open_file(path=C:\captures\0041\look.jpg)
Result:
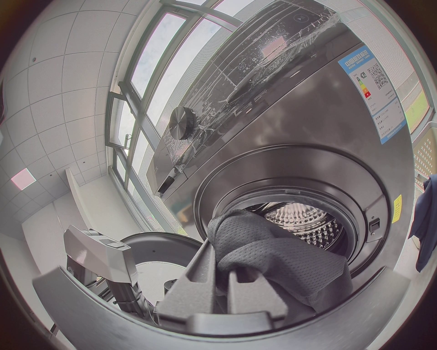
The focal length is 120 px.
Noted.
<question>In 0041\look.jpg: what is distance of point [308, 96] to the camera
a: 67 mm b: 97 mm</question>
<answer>b</answer>
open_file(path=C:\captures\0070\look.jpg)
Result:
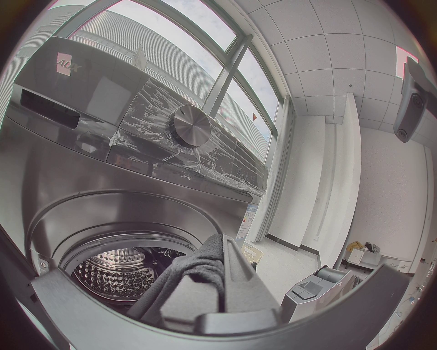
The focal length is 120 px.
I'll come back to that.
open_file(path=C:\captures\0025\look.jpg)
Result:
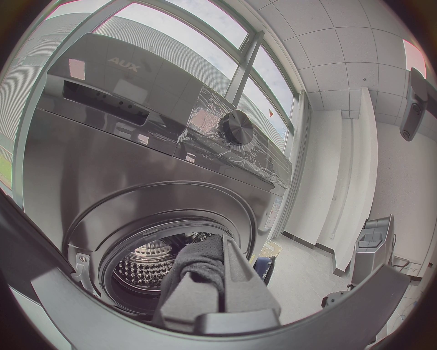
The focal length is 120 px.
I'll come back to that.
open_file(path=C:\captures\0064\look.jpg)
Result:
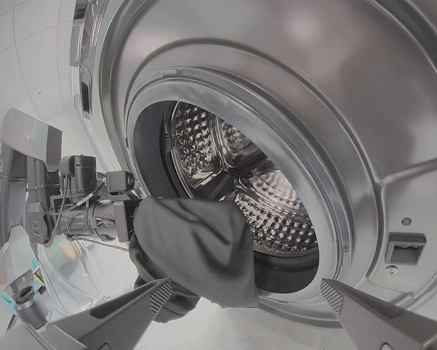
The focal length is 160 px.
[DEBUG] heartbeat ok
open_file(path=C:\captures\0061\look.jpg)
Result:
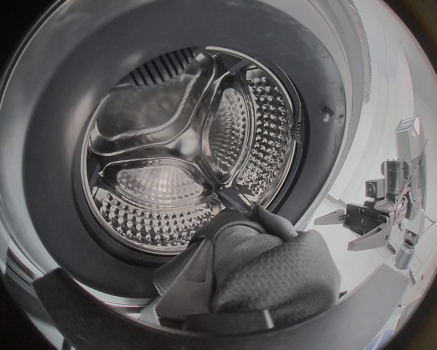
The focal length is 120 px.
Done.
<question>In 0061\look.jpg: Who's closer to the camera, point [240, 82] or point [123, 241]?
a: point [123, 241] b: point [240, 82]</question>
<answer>a</answer>
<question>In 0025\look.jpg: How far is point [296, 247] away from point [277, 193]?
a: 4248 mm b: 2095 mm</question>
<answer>b</answer>
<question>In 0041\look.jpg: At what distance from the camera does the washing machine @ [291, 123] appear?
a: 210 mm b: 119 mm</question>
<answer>b</answer>
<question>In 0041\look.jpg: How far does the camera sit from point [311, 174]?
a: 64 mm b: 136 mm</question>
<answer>b</answer>
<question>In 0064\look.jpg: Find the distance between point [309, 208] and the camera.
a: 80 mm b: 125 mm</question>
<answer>a</answer>
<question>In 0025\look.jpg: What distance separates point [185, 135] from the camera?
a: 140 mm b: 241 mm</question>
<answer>a</answer>
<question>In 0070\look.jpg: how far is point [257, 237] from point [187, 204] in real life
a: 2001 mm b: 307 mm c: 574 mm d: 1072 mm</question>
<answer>a</answer>
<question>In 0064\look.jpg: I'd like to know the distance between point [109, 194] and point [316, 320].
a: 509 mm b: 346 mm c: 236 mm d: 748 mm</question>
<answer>b</answer>
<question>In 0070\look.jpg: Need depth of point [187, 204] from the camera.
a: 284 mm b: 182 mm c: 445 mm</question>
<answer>b</answer>
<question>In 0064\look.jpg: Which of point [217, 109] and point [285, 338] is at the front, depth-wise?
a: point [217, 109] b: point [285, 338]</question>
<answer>a</answer>
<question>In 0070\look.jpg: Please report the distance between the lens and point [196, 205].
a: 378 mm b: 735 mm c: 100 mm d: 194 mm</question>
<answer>d</answer>
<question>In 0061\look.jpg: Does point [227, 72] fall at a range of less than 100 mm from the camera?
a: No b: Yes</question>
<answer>a</answer>
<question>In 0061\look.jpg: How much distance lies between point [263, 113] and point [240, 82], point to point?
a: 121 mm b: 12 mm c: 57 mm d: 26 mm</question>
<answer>a</answer>
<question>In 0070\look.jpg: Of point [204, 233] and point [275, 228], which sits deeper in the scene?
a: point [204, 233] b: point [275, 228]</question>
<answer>b</answer>
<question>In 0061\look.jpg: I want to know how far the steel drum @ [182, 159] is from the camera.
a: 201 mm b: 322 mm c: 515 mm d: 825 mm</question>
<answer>b</answer>
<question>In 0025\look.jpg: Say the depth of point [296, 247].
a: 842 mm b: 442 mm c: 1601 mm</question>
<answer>c</answer>
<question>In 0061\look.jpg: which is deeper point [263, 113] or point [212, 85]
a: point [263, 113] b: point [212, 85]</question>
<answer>a</answer>
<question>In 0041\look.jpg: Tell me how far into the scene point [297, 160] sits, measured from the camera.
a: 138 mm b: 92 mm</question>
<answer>a</answer>
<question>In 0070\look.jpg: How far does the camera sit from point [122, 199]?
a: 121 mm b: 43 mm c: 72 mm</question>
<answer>a</answer>
